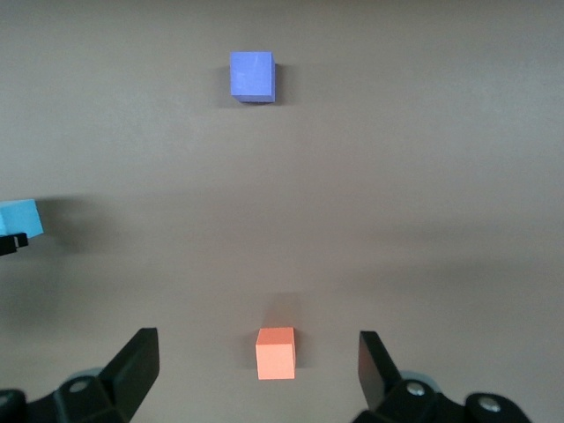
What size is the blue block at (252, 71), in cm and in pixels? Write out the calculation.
Actual size ≈ 6.8 cm
Edge pixels: (252, 52), (252, 101)
Apparent size = 101 - 52 = 49 px
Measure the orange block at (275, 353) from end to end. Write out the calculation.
Actual size ≈ 8.1 cm
Edge pixels: (274, 328), (276, 378)
Apparent size = √((276 - 274)² + (378 - 328)²) = 50 px
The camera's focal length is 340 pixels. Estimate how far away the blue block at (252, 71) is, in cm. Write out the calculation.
Depth = focal length × actual size / apparent size = 340 × 6.8 / 49 = 47.2 cm
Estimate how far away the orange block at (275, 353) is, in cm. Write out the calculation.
Depth = focal length × actual size / apparent size = 340 × 8.1 / 50 = 55.1 cm
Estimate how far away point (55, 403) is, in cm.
10.1
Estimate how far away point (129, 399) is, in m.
0.12
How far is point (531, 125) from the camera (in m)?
0.53
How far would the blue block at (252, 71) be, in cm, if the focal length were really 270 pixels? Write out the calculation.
Depth = focal length × actual size / apparent size = 270 × 6.8 / 49 = 37.5 cm
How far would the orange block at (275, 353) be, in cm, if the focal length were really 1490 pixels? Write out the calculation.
Depth = focal length × actual size / apparent size = 1490 × 8.1 / 50 = 241.4 cm
